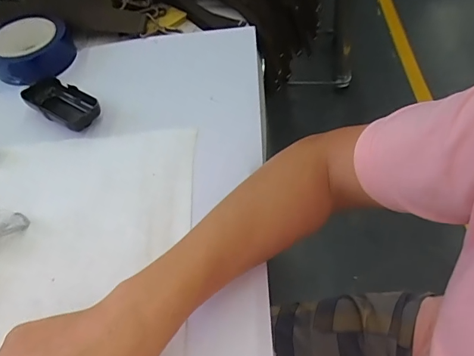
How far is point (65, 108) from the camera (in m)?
0.51
